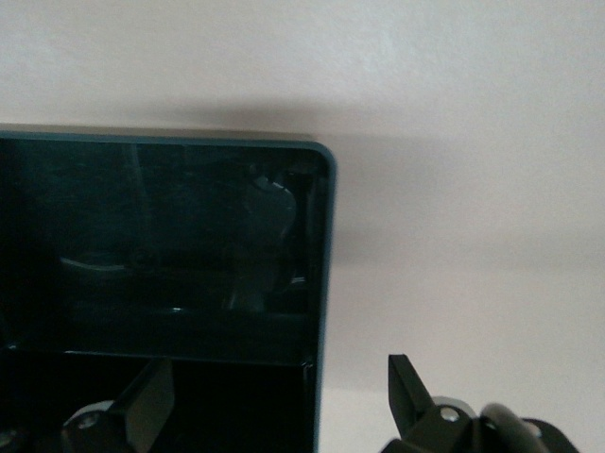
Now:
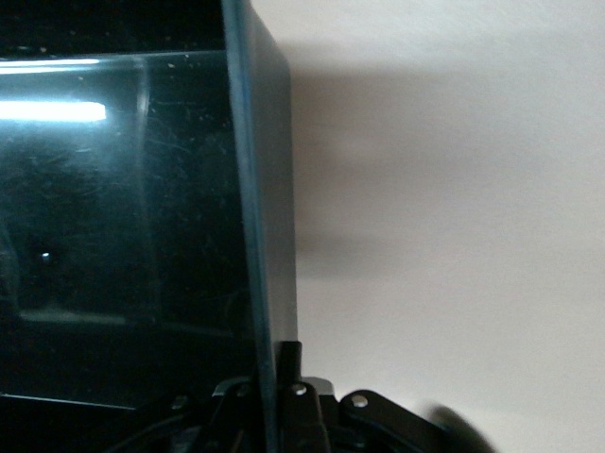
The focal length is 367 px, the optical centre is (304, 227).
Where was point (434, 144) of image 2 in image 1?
[356, 196]
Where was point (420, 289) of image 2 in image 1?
[354, 299]
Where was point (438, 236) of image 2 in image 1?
[363, 260]
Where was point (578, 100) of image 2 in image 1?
[443, 168]
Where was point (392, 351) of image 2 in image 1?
[337, 350]
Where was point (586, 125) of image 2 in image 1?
[450, 183]
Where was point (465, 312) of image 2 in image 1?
[387, 315]
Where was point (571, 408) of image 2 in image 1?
[467, 380]
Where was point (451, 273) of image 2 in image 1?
[375, 286]
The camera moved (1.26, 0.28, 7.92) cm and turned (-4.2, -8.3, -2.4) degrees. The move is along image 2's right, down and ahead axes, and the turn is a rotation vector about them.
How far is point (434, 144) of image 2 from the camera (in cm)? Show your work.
In image 1: (356, 196)
Lens distortion: small
Corrected for the turn = (356, 196) rotated by (4.2, 8.3, 2.4) degrees = (414, 171)
Shift in y = 171 - 144 = 27 px
Pixels from centre = 171 - 227 = -56 px
Depth = (focal length · move down - pixels from centre · move ahead) / shift = (367 · 0.28 - (-56) · 7.92) / 27 = (102.76 - (-443.52)) / 27 = 546.28 / 27 = 20.2 cm
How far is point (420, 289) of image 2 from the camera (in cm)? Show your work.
In image 1: (354, 299)
Lens distortion: small
Corrected for the turn = (354, 299) rotated by (4.2, 8.3, 2.4) degrees = (406, 276)
Shift in x = 406 - 420 = -14 px
Pixels from centre = 406 - 304 = 102 px
Depth = (focal length · move right - pixels from centre · move ahead) / shift = (367 · 1.26 - 102 · 7.92) / (-14) = (462.42 - 807.84) / (-14) = -345.42 / (-14) = 24.7 cm
